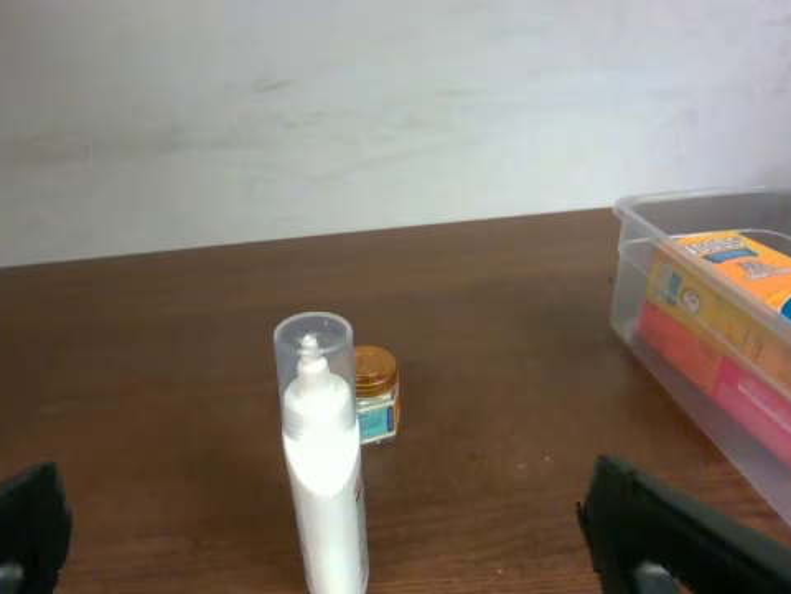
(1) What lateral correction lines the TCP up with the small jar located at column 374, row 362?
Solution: About 0.026 m right, I think.
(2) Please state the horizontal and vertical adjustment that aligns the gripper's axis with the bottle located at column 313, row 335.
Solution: The sideways and vertical offset from the gripper's axis to the bottle located at column 313, row 335 is 0.005 m left and 0.024 m down.
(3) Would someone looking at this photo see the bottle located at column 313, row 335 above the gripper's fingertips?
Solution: Yes.
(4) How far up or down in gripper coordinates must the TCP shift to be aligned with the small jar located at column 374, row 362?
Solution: The gripper's vertical error to the small jar located at column 374, row 362, expressed in its own frame, is 0.101 m down.
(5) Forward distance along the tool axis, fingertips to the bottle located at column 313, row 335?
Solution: Around 0.096 m to go.
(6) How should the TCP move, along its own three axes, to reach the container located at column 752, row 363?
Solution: Move the gripper 0.220 m right, 0.080 m down and 0.163 m forward.
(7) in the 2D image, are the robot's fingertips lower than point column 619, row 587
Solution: No.
